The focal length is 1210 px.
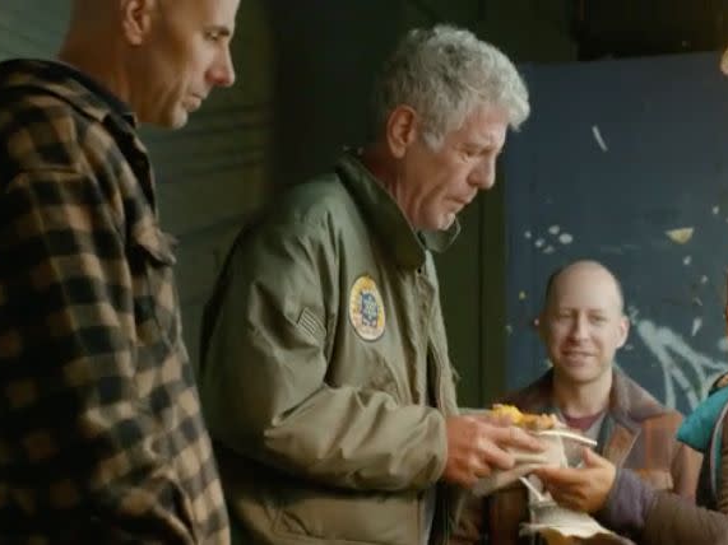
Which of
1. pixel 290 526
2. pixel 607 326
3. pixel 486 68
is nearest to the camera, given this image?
pixel 290 526

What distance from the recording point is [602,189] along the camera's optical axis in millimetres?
3679

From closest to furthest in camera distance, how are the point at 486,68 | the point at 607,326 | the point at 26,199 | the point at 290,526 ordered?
1. the point at 26,199
2. the point at 290,526
3. the point at 486,68
4. the point at 607,326

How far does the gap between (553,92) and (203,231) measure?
135cm

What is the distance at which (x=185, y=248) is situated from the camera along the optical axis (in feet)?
9.45

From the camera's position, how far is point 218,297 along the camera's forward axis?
1777 millimetres

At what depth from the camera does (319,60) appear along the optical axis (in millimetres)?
3712

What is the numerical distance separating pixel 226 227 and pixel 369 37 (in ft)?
3.47

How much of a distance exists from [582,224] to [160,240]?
8.94ft

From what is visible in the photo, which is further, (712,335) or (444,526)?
(712,335)

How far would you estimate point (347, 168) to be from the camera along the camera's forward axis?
1.95 meters

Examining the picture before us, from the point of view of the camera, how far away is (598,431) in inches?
110

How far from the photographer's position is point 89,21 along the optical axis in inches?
45.8

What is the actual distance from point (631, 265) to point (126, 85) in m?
2.65

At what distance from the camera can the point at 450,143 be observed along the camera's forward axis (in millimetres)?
2002

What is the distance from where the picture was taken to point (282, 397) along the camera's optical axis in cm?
163

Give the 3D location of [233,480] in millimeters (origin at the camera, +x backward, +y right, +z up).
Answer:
(-1721, -184, -296)

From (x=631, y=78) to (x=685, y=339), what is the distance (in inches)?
32.3

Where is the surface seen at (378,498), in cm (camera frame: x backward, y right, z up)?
(-174, 2, -33)

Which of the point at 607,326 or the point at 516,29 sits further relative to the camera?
the point at 516,29

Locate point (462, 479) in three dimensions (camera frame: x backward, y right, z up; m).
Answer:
(-1.76, 0.14, -0.30)

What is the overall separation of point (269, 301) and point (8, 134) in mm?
717
